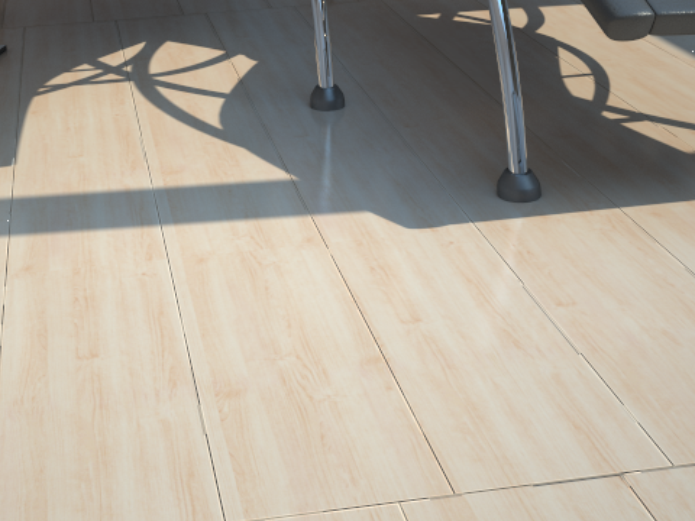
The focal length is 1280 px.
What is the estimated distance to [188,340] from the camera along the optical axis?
1.74 metres

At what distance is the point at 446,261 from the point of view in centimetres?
197

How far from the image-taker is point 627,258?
1.97 metres

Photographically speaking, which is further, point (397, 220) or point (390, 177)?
point (390, 177)

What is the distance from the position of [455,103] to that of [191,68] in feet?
2.22

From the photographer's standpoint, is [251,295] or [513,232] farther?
[513,232]

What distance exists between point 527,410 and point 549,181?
30.9 inches

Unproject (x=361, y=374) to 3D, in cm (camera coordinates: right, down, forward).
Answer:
(2, 14, 165)

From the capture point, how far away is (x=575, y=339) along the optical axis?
173cm

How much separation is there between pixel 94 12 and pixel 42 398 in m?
2.19

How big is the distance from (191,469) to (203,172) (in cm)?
98

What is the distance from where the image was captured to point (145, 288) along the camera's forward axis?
6.22ft

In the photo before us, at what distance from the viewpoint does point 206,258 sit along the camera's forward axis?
1996 mm

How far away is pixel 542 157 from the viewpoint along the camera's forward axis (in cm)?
239

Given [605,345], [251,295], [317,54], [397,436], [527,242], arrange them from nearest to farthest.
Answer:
1. [397,436]
2. [605,345]
3. [251,295]
4. [527,242]
5. [317,54]

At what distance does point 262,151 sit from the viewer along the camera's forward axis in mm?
2455

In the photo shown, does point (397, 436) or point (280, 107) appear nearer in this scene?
point (397, 436)

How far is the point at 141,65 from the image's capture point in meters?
3.04

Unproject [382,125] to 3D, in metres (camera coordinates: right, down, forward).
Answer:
(0.07, -0.27, 2.58)

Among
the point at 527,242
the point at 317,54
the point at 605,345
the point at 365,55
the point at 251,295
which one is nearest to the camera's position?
the point at 605,345

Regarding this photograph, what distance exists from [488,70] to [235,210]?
98cm

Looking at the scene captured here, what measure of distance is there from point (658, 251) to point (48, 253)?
948 millimetres

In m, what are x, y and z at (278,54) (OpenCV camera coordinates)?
(-0.17, -0.50, 3.11)
